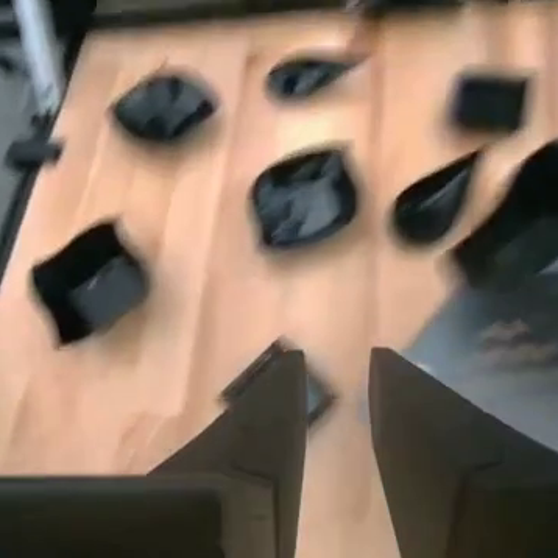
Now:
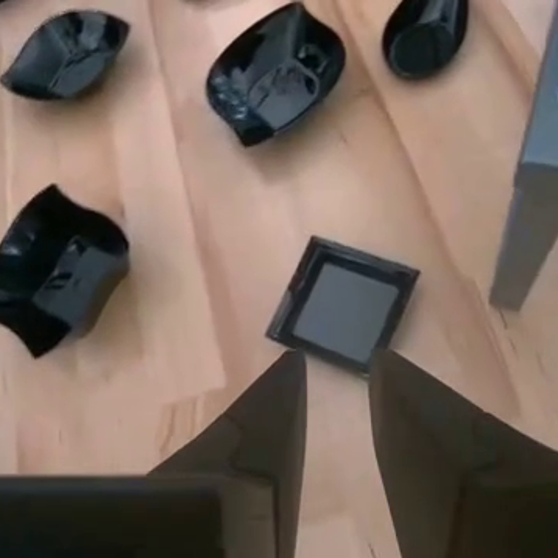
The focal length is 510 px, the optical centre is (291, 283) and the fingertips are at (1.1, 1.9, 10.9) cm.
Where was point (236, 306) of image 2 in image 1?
[210, 362]
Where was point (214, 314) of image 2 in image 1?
[192, 361]
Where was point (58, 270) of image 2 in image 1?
[96, 278]
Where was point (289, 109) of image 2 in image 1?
[304, 230]
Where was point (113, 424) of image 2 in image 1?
[95, 412]
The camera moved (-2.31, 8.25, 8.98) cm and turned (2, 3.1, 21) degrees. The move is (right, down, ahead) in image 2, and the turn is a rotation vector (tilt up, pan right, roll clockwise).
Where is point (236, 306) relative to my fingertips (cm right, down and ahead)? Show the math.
Match in image 1: (210, 362)
Lens distortion: small
Without the rotation = (210, 362) rotated by (-2, -3.1, -21) degrees = (219, 410)
Shift in y = 410 - 306 = 104 px
Pixels from centre = 410 - 283 = 127 px
Depth = (focal length * move down - pixels from centre * move ahead) / shift = (510 * 8.25 - 127 * 8.98) / 104 = (4207.5 - 1140.46) / 104 = 3067.04 / 104 = 29.5 cm
Right of the camera = (x - centre x) * depth / focal length = (236 - 291) * 29.5 / 510 = -3.2 cm
Down from the camera = (y - centre y) * depth / focal length = (306 - 283) * 29.5 / 510 = 1.3 cm
Offset = (right, down, depth) - fingertips = (-3.2, 1.3, 29.5) - (1.1, 1.9, 10.9) = (-4.3, -0.6, 18.6) cm
Would closing now pinch that exact spot? no
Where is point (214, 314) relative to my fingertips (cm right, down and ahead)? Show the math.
Match in image 1: (192, 361)
Lens distortion: small
Without the rotation = (192, 361) rotated by (-2, -3.1, -21) degrees = (201, 416)
Shift in y = 416 - 314 = 102 px
Pixels from centre = 416 - 283 = 133 px
Depth = (focal length * move down - pixels from centre * move ahead) / shift = (510 * 8.25 - 133 * 8.98) / 102 = (4207.5 - 1194.34) / 102 = 3013.16 / 102 = 29.5 cm
Right of the camera = (x - centre x) * depth / focal length = (214 - 291) * 29.5 / 510 = -4.5 cm
Down from the camera = (y - centre y) * depth / focal length = (314 - 283) * 29.5 / 510 = 1.8 cm
Offset = (right, down, depth) - fingertips = (-4.5, 1.8, 29.5) - (1.1, 1.9, 10.9) = (-5.6, -0.1, 18.6) cm
Would closing now pinch that exact spot? no
